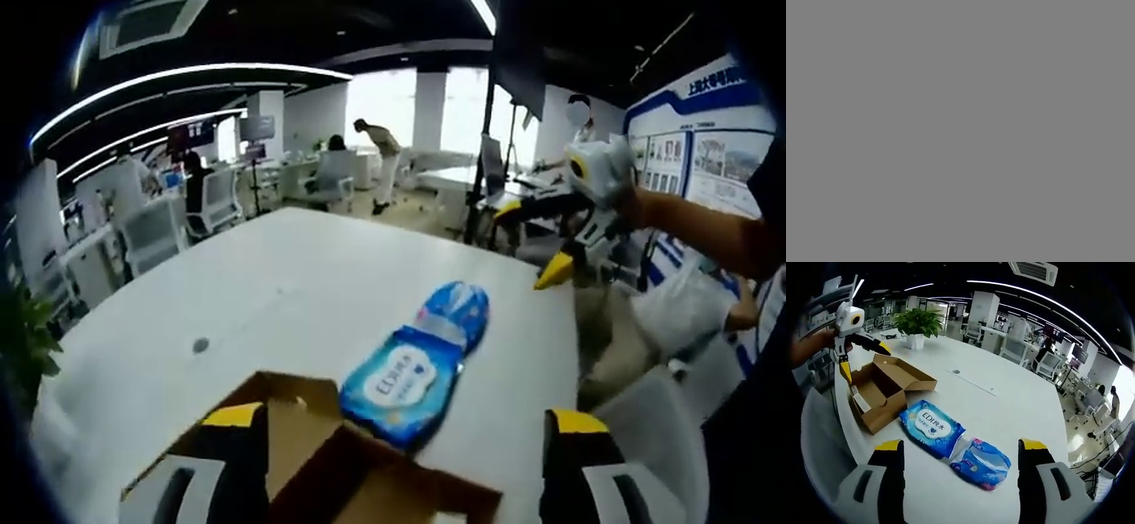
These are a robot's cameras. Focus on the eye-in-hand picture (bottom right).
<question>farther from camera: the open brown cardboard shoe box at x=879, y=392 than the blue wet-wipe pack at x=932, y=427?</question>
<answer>Yep.</answer>
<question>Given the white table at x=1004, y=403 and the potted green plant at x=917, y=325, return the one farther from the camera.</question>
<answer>potted green plant</answer>
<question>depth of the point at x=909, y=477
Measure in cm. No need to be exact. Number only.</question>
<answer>20</answer>
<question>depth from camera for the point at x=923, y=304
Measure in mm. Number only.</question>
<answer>5015</answer>
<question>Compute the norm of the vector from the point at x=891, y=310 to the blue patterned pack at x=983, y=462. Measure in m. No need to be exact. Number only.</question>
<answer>7.10</answer>
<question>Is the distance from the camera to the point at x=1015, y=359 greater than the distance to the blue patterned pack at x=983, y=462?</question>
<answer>Yep.</answer>
